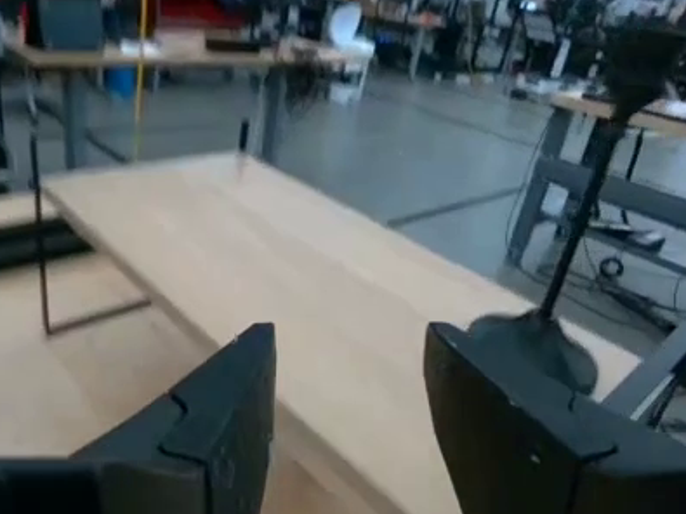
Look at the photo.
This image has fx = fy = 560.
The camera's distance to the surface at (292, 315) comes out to 31.2 cm.
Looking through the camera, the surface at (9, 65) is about 186.9 cm away.
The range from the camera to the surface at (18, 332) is 46.8 cm.
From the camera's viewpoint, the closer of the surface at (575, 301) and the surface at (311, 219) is the surface at (311, 219).
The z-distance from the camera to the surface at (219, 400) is 7.1 cm.
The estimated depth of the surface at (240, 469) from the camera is 7.3 cm.
